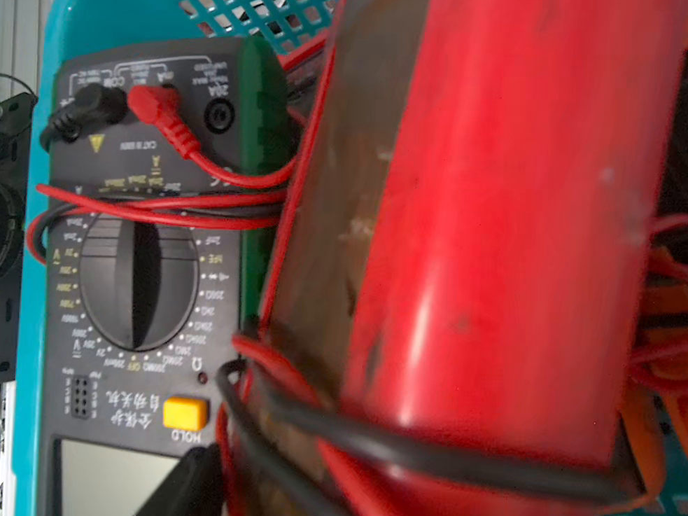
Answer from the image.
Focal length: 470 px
Prompt: For avoiding the red multimeter at <496, 150>, which lateral direction is correct for the gripper?
Response: Left.

Prompt: For the green multimeter at <148, 260> to end up at the red multimeter at <496, 150>, does it shift right or left?
Response: Right.

Prompt: is the red multimeter at <496, 150> closer to the camera than the green multimeter at <148, 260> or farther? one word please
Response: Closer.

Prompt: The direction from the green multimeter at <148, 260> to the red multimeter at <496, 150> in the image: down or up?
Response: Up.

